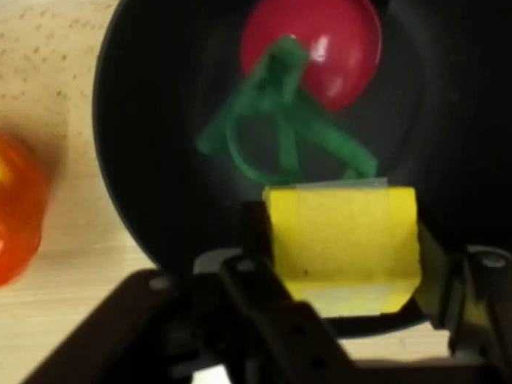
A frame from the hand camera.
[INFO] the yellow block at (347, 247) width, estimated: 4.1 cm.
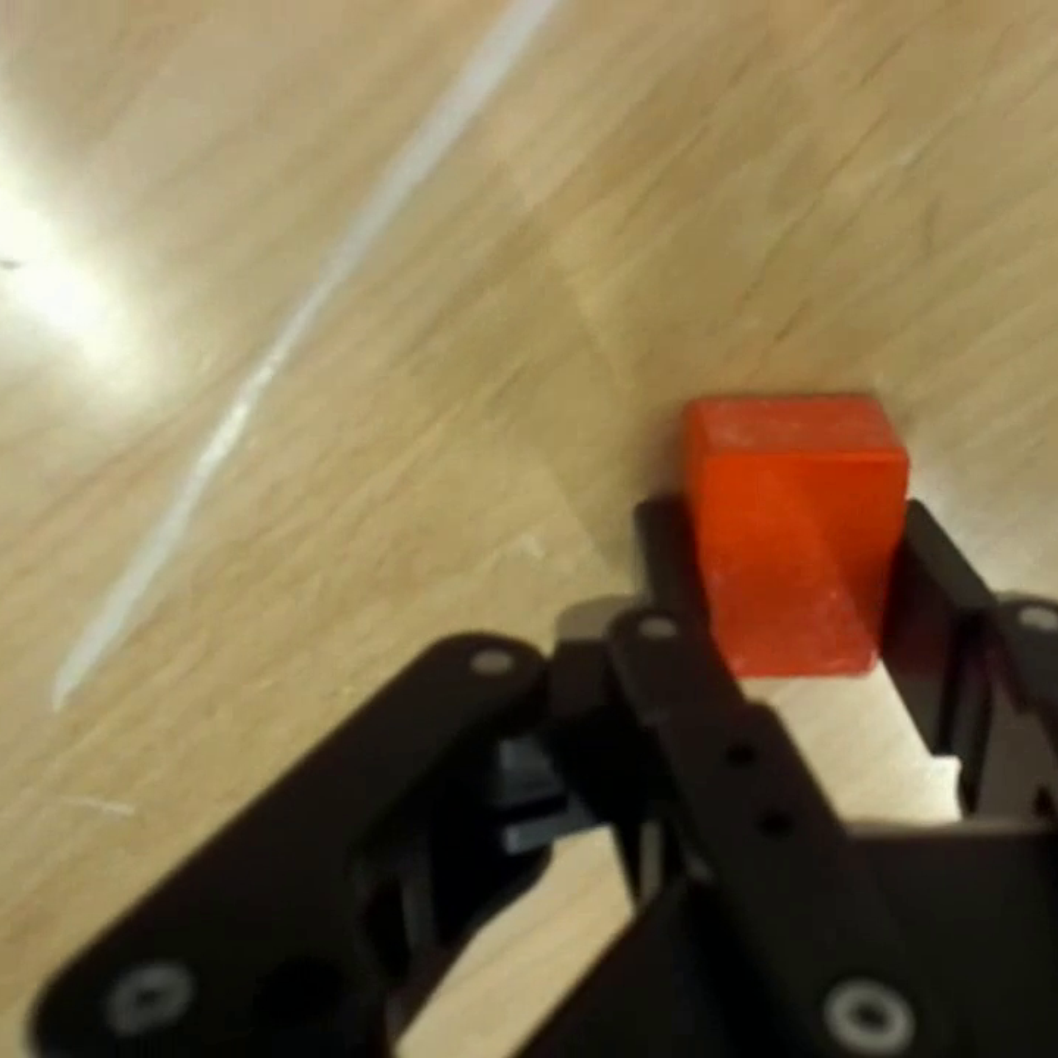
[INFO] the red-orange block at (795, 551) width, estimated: 2.8 cm.
